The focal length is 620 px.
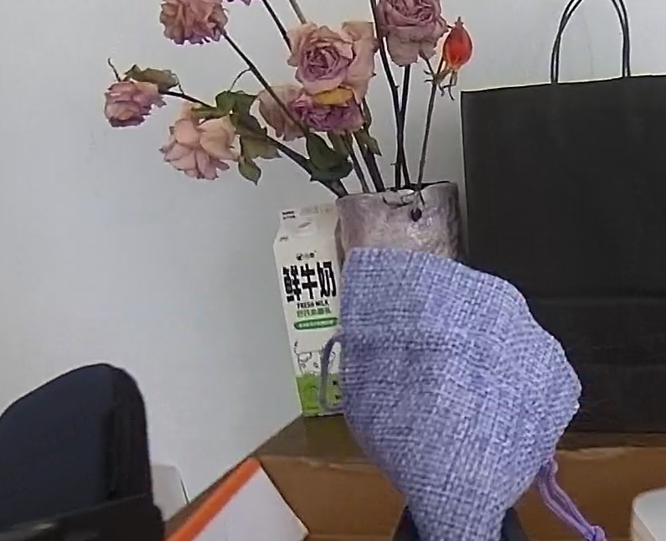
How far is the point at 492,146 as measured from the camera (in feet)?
1.837

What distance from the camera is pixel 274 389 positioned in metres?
0.869

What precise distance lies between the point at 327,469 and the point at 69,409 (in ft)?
0.838

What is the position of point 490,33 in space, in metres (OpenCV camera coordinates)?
(0.160, -0.266, 0.638)

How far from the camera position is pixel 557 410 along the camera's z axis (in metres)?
0.134

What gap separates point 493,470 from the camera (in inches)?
4.58

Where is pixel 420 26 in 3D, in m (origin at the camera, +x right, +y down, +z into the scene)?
(0.065, -0.208, 0.495)

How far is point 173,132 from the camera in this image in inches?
23.06

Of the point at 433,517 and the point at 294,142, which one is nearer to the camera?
the point at 433,517

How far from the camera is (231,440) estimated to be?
3.056ft

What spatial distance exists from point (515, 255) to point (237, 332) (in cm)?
45.5

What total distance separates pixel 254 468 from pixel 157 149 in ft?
1.996

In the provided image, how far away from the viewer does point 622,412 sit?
522mm

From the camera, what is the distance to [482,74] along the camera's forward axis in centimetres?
64.9

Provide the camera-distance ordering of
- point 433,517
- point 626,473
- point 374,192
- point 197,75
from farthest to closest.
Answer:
point 197,75 > point 374,192 > point 626,473 > point 433,517

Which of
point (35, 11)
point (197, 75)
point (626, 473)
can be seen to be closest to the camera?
point (626, 473)

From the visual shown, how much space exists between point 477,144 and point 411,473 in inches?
19.24

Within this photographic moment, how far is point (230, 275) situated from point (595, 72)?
0.539 meters

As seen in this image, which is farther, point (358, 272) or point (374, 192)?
point (374, 192)

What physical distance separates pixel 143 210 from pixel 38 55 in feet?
1.363

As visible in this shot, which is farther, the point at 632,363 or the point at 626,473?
the point at 632,363

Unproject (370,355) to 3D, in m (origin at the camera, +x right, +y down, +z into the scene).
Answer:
(0.009, 0.019, 0.142)

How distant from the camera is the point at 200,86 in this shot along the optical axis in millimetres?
841
